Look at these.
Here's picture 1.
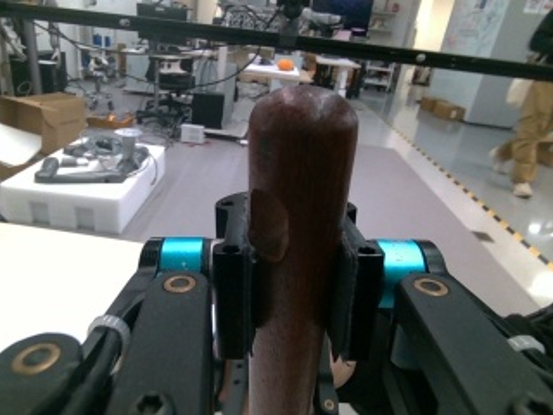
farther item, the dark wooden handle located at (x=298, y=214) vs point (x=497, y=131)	point (x=497, y=131)
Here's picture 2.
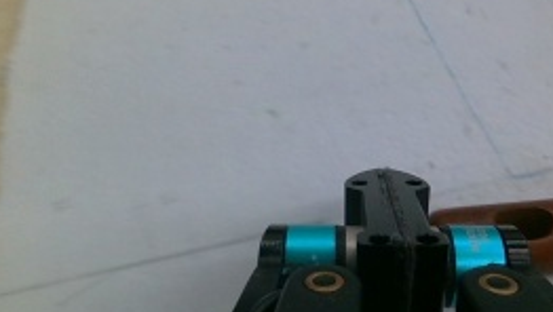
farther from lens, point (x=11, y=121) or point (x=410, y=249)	point (x=11, y=121)
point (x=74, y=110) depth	14.8 cm
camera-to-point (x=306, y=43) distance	16.2 cm
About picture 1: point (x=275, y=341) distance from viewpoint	9.3 cm
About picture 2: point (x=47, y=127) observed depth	14.5 cm
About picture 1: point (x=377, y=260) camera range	7.8 cm
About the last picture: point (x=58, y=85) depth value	15.5 cm
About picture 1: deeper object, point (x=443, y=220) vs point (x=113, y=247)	point (x=443, y=220)
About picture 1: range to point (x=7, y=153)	212.0 cm
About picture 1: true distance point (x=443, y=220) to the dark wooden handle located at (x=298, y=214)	293.6 cm
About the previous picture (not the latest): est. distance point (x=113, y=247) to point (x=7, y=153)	201.1 cm
